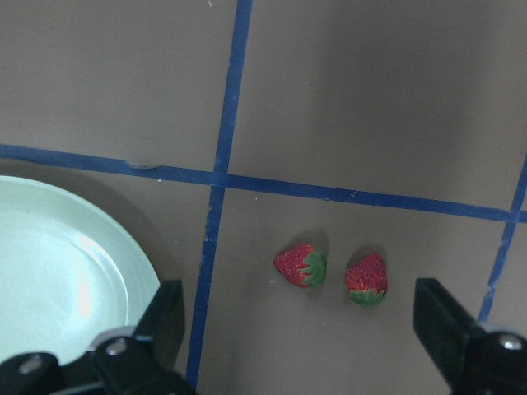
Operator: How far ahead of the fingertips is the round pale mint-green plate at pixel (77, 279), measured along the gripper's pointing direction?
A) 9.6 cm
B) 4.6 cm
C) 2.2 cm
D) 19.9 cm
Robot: A
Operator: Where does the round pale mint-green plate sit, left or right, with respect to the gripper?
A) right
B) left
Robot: B
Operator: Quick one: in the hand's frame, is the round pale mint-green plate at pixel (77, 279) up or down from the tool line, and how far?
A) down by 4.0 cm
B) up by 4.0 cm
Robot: A
